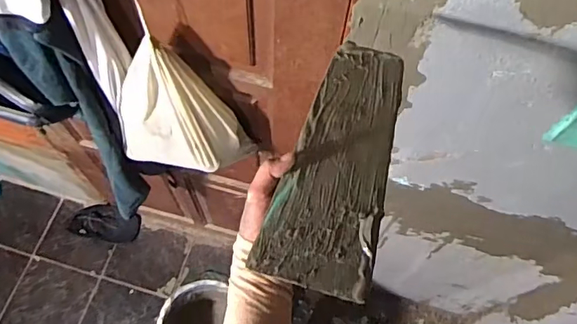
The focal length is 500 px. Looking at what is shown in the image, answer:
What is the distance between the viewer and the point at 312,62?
0.812 metres

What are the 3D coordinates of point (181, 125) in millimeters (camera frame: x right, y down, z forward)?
(-203, -70, 944)

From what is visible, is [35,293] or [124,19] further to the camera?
[35,293]

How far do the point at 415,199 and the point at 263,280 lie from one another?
33.47 inches

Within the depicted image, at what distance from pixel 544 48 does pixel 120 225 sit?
1889 millimetres

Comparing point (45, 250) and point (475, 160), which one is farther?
point (45, 250)

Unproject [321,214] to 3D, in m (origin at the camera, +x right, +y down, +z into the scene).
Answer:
(0.032, 0.051, 0.482)

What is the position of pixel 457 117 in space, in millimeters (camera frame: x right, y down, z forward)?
(283, -75, 835)

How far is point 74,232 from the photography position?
6.977 feet

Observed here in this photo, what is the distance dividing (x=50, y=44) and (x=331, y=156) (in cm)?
51.5

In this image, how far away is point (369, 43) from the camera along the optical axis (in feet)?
2.343

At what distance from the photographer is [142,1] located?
79.6 centimetres

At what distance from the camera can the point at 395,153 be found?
1.021 metres

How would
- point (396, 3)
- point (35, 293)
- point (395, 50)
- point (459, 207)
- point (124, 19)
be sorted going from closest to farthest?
point (396, 3)
point (395, 50)
point (124, 19)
point (459, 207)
point (35, 293)

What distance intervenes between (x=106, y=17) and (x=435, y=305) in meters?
1.613

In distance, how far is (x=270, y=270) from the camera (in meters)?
0.456

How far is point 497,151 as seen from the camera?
2.927 ft

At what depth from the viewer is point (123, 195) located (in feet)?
4.074

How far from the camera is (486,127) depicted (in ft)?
2.755

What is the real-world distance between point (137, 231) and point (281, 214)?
179.6 centimetres

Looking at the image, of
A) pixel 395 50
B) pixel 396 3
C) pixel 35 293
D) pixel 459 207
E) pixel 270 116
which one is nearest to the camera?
pixel 396 3

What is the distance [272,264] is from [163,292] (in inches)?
65.44

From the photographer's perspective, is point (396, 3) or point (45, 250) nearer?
point (396, 3)
